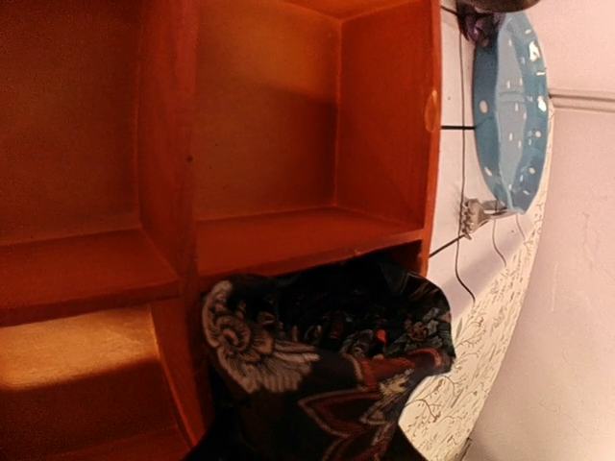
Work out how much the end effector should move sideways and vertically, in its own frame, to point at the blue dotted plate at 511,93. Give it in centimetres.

right by 18.7 cm and up by 9.2 cm

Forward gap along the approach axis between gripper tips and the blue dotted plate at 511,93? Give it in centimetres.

20.7 cm

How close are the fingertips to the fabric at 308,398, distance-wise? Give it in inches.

1.8 in

